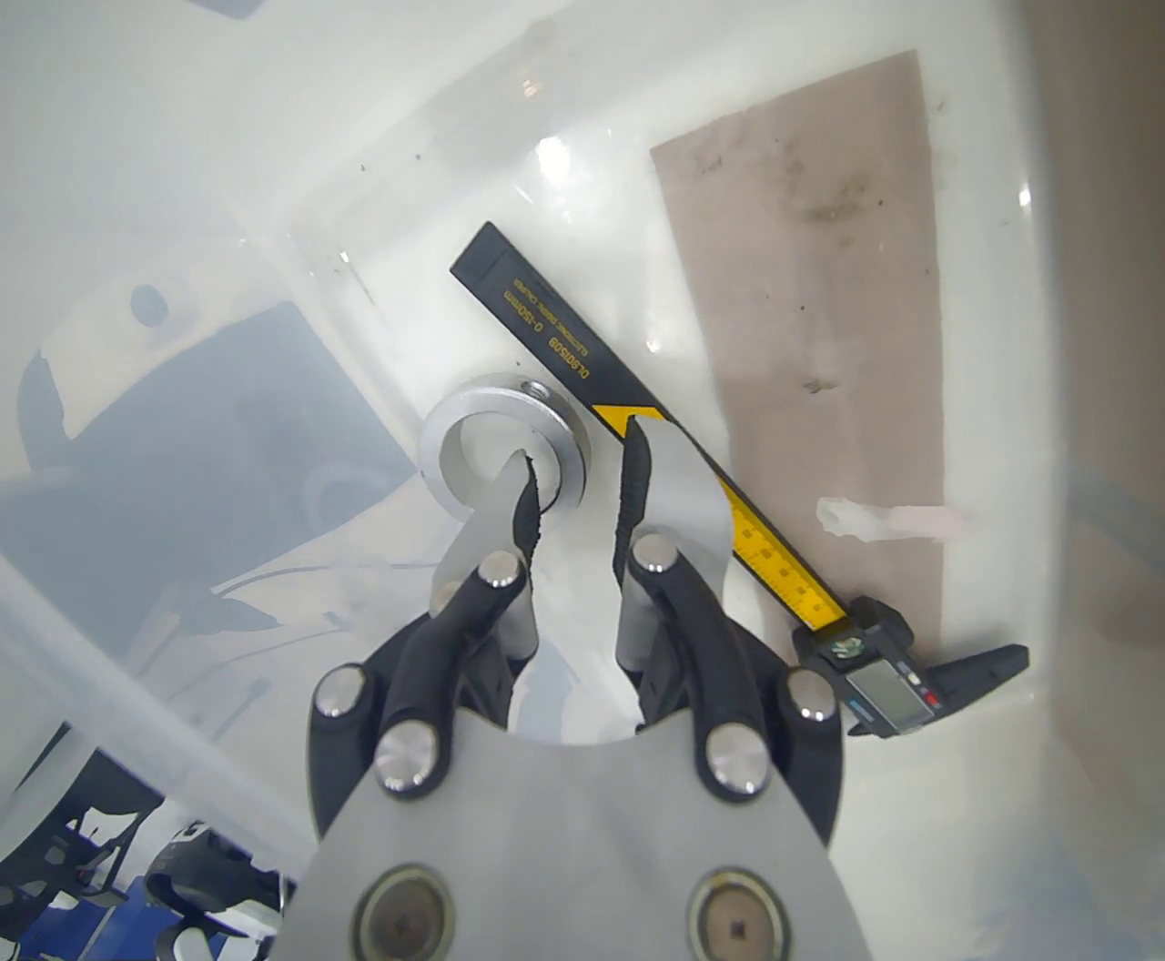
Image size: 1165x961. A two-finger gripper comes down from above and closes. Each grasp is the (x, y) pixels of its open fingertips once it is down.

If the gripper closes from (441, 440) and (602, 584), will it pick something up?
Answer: No

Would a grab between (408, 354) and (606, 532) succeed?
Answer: Yes

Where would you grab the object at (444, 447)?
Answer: [[452, 345], [601, 521]]

